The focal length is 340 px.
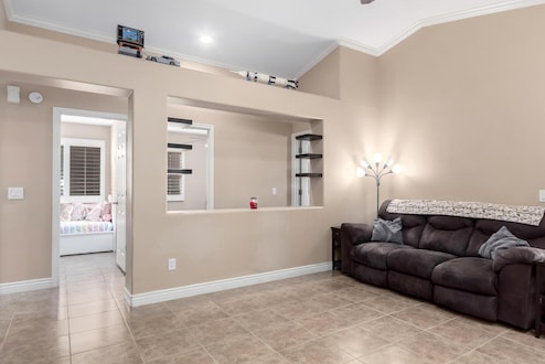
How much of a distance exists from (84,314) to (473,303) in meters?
3.82

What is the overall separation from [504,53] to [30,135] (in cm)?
581

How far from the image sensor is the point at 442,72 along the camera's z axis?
4.51 metres

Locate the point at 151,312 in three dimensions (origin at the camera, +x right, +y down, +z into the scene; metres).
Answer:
(-1.20, 1.31, 3.53)

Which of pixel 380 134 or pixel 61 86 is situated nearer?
pixel 61 86

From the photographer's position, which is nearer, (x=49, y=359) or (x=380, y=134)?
(x=49, y=359)

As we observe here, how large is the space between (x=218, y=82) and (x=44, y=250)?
304 cm

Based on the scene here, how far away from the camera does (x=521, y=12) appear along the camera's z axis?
3.64m

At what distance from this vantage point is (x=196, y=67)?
5.41 meters

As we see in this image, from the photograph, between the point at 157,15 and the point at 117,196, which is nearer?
the point at 157,15

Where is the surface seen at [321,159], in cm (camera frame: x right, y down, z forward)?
(75, -34, 506)

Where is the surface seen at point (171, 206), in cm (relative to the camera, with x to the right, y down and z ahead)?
(-203, 51, 717)

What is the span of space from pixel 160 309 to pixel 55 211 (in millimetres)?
2057

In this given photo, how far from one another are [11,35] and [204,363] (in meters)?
3.24

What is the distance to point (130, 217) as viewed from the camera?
3813 mm

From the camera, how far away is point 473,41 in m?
4.13

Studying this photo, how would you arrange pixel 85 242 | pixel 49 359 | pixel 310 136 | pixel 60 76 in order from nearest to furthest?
pixel 49 359 < pixel 60 76 < pixel 310 136 < pixel 85 242

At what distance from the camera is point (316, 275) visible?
4.81m

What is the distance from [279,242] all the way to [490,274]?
255 cm

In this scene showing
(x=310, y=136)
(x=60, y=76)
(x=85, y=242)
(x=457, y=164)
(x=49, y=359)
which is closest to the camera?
(x=49, y=359)

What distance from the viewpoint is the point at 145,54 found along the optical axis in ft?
16.4

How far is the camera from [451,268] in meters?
3.27

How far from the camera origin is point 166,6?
4.23 meters
